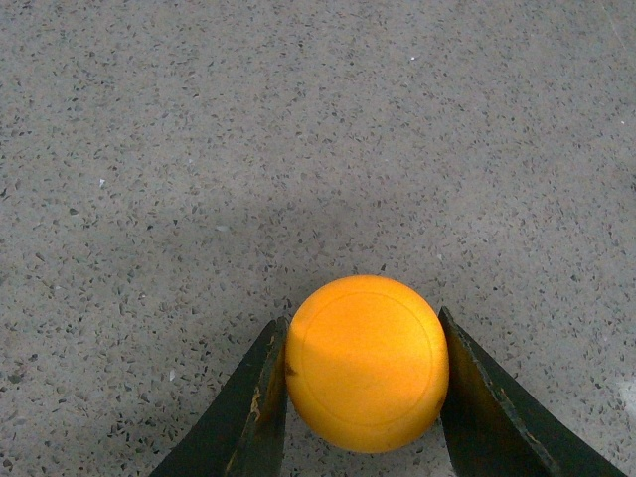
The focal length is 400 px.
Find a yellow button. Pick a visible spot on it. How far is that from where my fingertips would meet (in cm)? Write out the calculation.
Where the fingertips would meet: pixel (357, 316), depth ≈ 10.2 cm
Yellow button: pixel (368, 353), depth ≈ 8.6 cm
Ahead = object depth - fingertip depth = 8.6 - 10.2 = -1.6 cm
Right of the fingertips ≈ 0.1 cm
Down from the fingertips ≈ 0.5 cm
Straight-line distance = √(ahead² + right² + down²) = √((-1.6)² + 0.1² + 0.5²) = 1.7 cm
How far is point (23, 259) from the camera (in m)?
0.151
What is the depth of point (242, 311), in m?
0.158
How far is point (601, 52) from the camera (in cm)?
26.0
